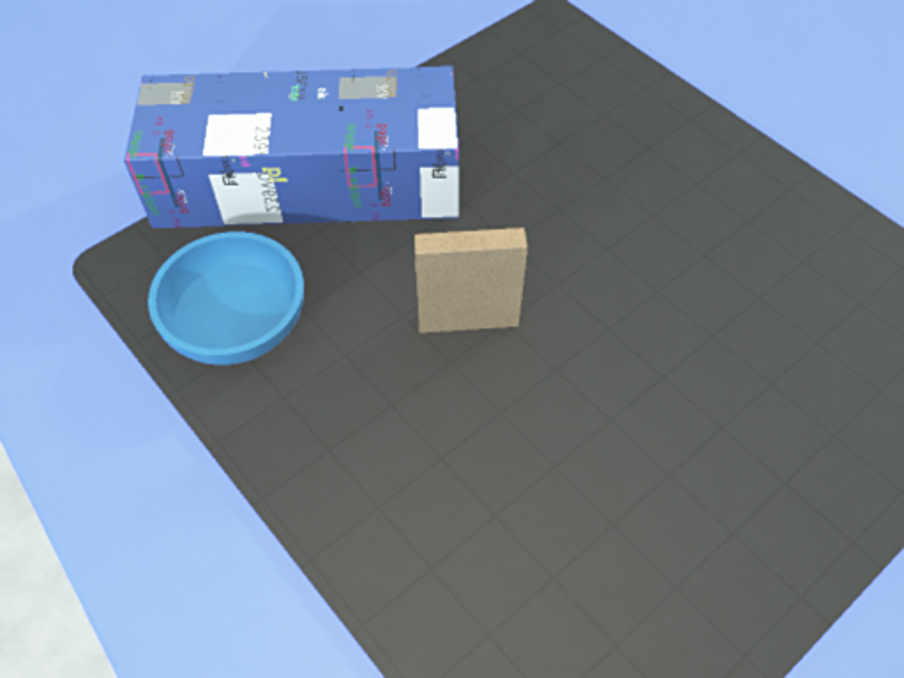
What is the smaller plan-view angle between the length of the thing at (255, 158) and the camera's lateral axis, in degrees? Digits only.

3

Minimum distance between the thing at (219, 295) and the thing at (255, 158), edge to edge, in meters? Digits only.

0.019

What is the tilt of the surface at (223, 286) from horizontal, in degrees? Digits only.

0

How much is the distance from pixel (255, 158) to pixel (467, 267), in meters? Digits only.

0.105

